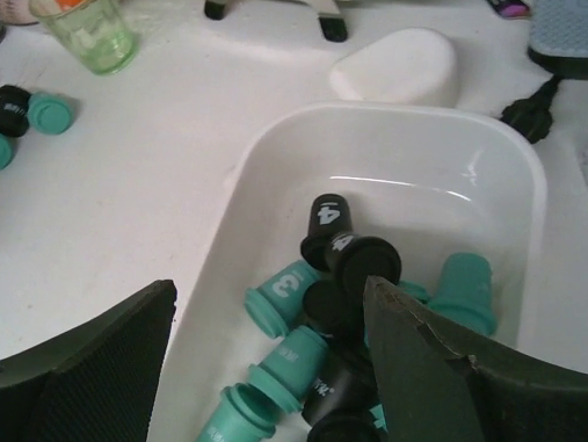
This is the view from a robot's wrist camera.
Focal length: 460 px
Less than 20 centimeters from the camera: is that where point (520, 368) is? yes
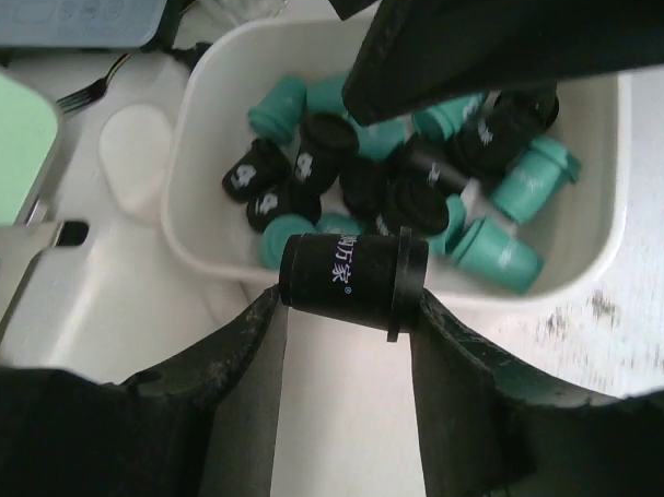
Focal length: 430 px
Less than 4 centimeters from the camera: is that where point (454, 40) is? no
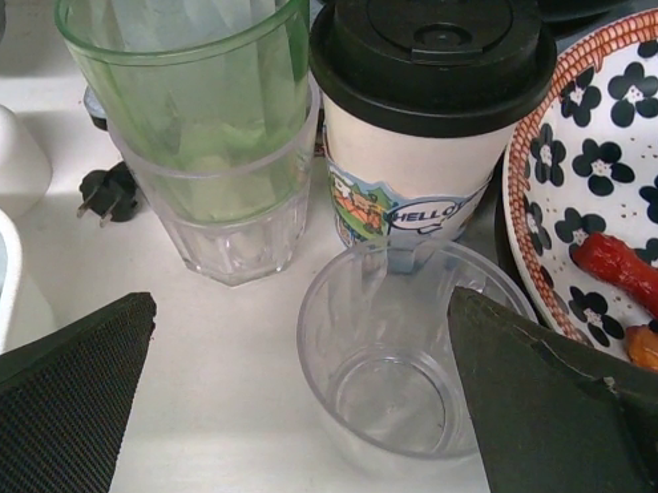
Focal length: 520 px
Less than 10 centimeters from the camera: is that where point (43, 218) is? no
